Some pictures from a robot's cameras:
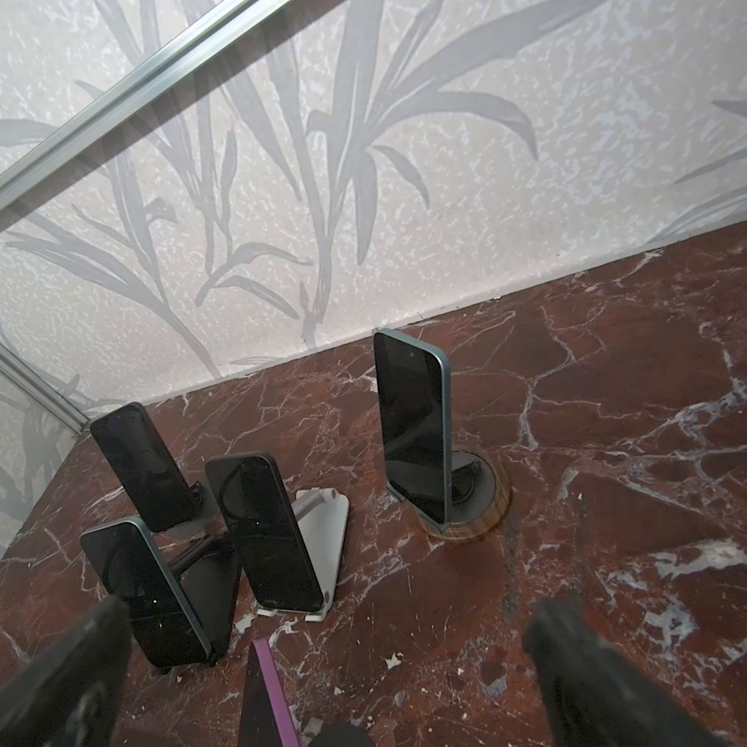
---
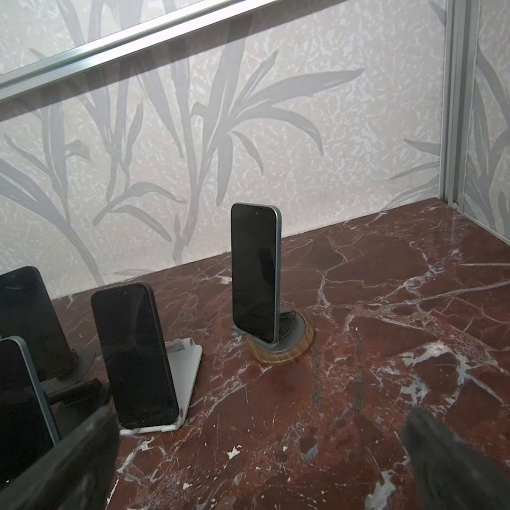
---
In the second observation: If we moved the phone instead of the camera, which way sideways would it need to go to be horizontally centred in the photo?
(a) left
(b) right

(b)

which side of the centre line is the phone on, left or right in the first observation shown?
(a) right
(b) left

(b)

